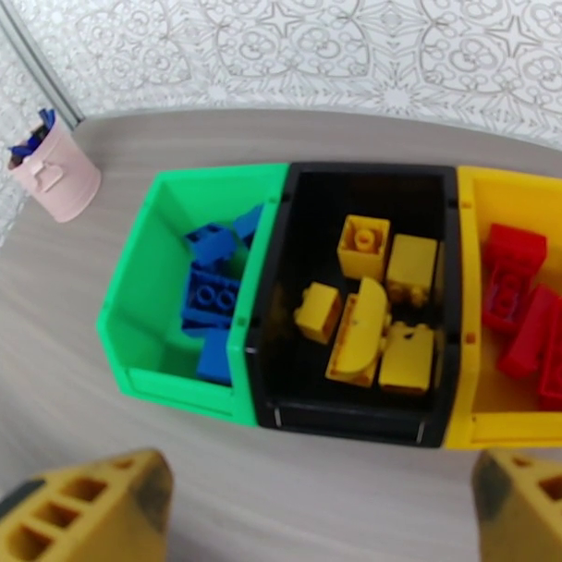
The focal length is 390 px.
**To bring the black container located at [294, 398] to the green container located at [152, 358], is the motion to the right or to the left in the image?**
Left

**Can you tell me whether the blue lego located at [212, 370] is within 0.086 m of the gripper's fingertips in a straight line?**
No

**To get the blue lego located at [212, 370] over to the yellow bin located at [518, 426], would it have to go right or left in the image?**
Right

